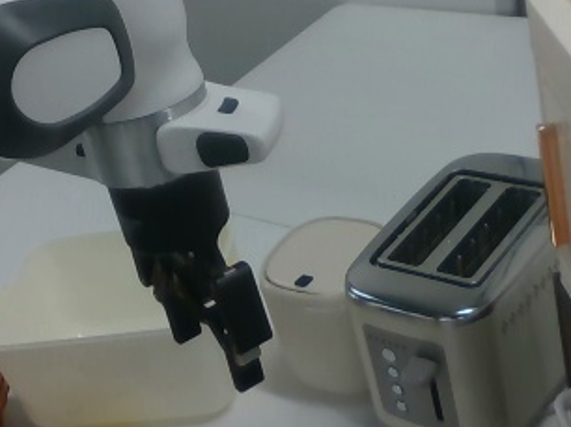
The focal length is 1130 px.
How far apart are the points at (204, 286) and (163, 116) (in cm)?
12.6
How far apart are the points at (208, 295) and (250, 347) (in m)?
0.05
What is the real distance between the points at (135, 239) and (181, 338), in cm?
13.7
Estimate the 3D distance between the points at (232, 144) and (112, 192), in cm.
9.7
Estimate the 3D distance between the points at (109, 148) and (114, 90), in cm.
6.0
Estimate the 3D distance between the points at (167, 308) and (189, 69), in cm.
21.3
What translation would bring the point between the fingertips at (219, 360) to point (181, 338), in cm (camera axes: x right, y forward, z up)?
-3.1, 2.9, 1.3
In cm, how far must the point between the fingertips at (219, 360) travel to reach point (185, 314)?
4.9
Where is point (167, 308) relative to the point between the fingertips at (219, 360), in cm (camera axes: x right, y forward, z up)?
-4.0, 1.4, 3.7
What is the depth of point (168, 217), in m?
0.73
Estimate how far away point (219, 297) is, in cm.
73.7
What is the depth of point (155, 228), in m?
0.74
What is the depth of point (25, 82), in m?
0.61
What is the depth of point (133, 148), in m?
0.70
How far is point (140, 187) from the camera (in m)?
0.75
